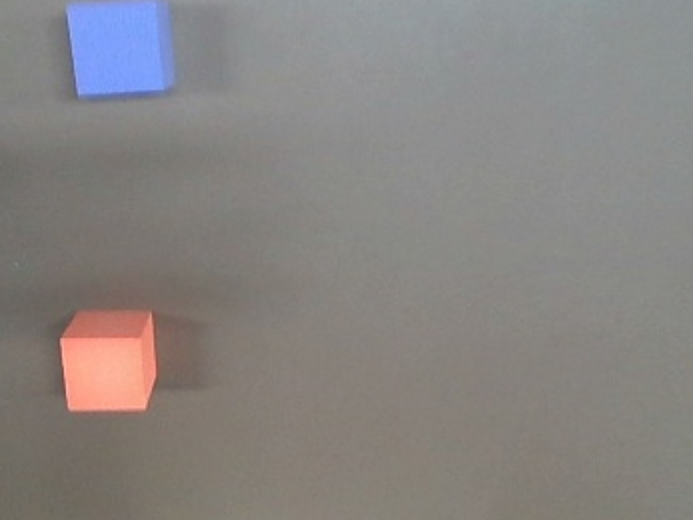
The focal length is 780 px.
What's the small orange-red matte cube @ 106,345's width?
approximately 6.9 centimetres
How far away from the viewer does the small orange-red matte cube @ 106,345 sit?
approximately 58.3 centimetres
